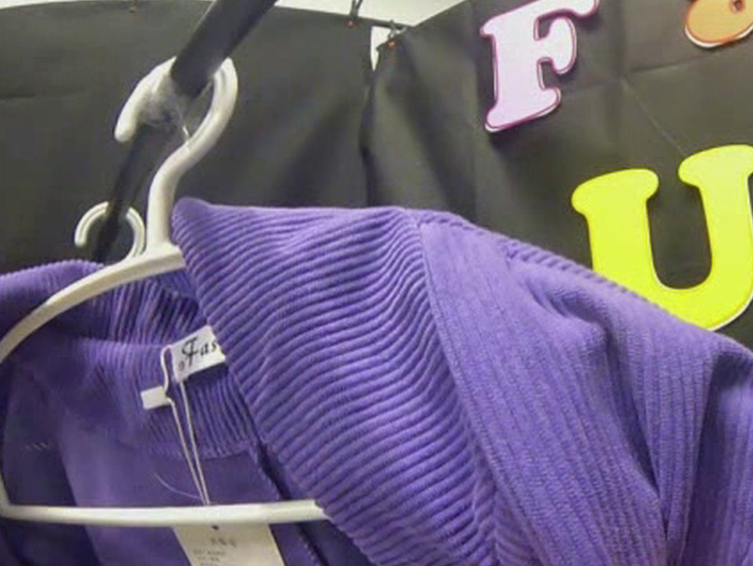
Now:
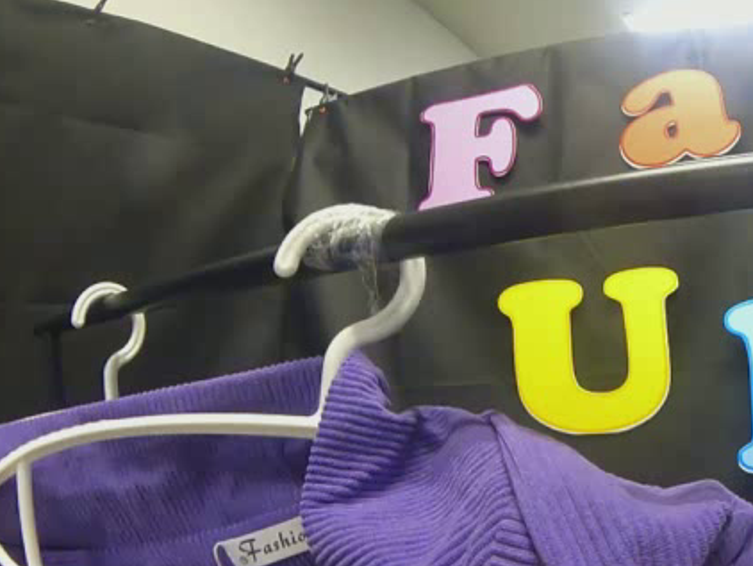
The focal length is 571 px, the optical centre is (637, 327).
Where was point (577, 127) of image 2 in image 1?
[637, 16]
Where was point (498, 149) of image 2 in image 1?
[559, 48]
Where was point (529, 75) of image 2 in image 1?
out of view
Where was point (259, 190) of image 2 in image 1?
[334, 125]
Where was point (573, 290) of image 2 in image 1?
[648, 178]
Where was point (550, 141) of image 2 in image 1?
[611, 33]
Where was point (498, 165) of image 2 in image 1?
[560, 63]
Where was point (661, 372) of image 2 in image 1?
[748, 262]
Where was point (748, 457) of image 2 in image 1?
out of view
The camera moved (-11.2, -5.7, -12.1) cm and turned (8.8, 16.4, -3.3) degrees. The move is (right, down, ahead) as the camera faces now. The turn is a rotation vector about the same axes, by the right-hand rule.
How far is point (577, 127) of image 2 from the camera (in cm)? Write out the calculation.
In image 1: (637, 16)
Lens distortion: too large to triangulate
Estimated depth ≈ 107.7 cm
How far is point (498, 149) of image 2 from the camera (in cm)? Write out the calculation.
In image 1: (559, 48)
Lens distortion: too large to triangulate
Estimated depth ≈ 108.8 cm
